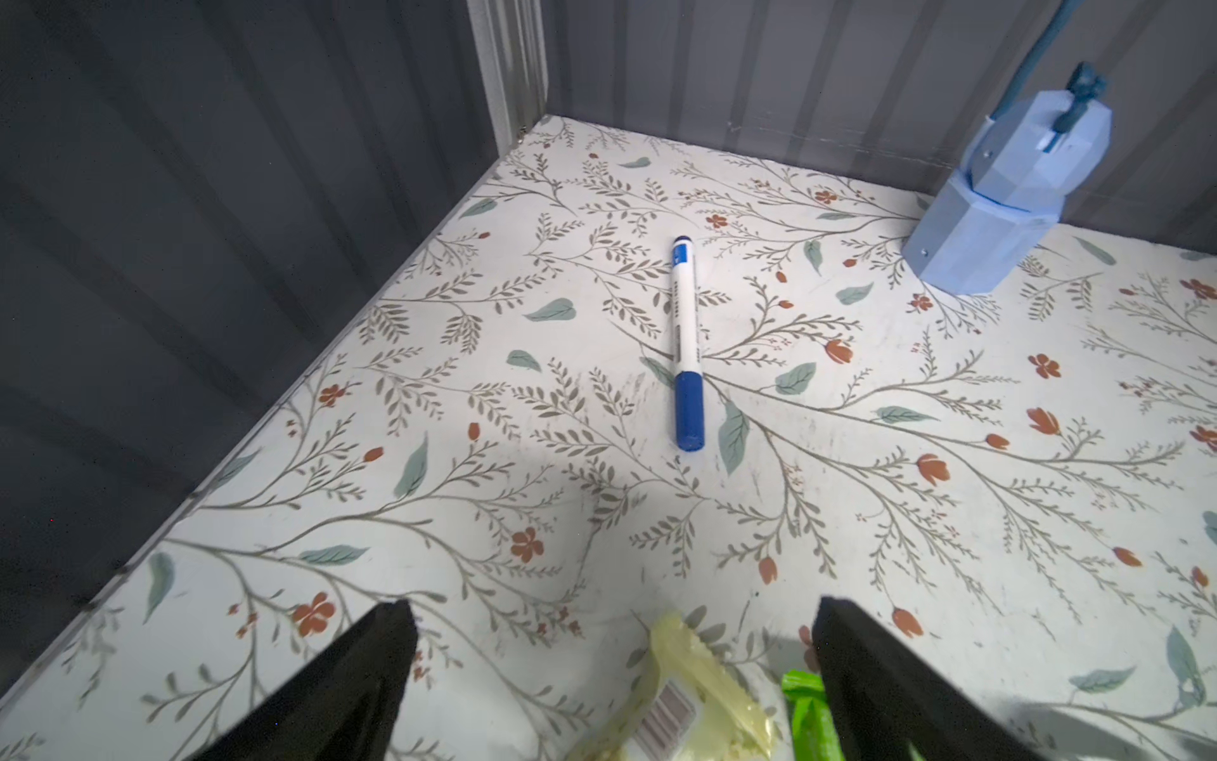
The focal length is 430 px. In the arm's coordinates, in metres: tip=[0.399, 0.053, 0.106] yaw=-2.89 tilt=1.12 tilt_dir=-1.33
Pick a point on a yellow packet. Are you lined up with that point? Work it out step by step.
Yellow packet: at (691, 717)
Spot straight below the gripper: (606, 669)
Offset right in the picture ≈ 0.029 m
Offset up in the picture ≈ -0.016 m
Picture right, in the arm's axes = (cos(yaw), sin(yaw)) = (cos(-2.89), sin(-2.89)) = (-0.969, -0.249)
Picture up, in the arm's axes = (-sin(yaw), cos(yaw)) = (0.249, -0.969)
Move = offset right × picture right + offset up × picture up = 0.029 × (-0.969, -0.249) + (-0.016) × (0.249, -0.969) = (-0.032, 0.008) m
Target = tip + move = (0.399, 0.053) + (-0.032, 0.008) = (0.367, 0.061) m
Distance to move = √((-0.032)² + 0.008²) = 0.033 m
Lined up (within 0.02 m)? 0.033 ≥ 0.02, so no
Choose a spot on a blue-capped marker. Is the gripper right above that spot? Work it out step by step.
Blue-capped marker: at (691, 418)
Spot straight below the gripper: (606, 669)
Offset right in the picture ≈ 0.044 m
Offset up in the picture ≈ 0.099 m
Picture right, in the arm's axes = (cos(yaw), sin(yaw)) = (cos(-2.89), sin(-2.89)) = (-0.969, -0.249)
Picture up, in the arm's axes = (-sin(yaw), cos(yaw)) = (0.249, -0.969)
Move = offset right × picture right + offset up × picture up = 0.044 × (-0.969, -0.249) + 0.099 × (0.249, -0.969) = (-0.018, -0.107) m
Target = tip + move = (0.399, 0.053) + (-0.018, -0.107) = (0.381, -0.054) m
Distance to move = √((-0.018)² + (-0.107)²) = 0.109 m
Lined up (within 0.02 m)? 0.109 ≥ 0.02, so no
